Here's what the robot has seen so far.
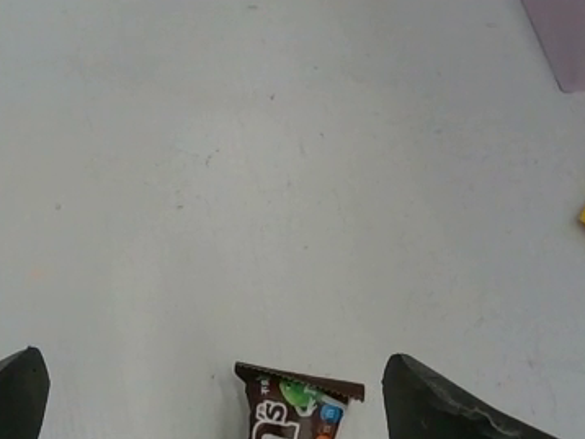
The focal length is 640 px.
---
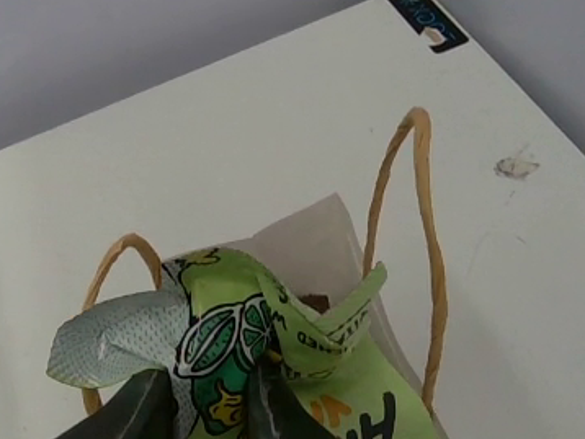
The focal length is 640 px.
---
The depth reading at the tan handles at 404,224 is 51 centimetres.
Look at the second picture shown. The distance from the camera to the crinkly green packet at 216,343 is 13 centimetres.
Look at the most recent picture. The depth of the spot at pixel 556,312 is 44 centimetres.
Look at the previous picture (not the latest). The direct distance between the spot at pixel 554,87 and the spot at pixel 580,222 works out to 9 centimetres.
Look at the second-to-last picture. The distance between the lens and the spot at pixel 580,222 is 38 centimetres.
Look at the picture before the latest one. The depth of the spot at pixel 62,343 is 31 centimetres.
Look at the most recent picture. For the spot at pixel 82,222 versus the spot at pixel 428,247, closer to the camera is the spot at pixel 428,247.
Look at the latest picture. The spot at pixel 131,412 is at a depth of 10 centimetres.
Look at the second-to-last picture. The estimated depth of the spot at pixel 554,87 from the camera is 42 centimetres.
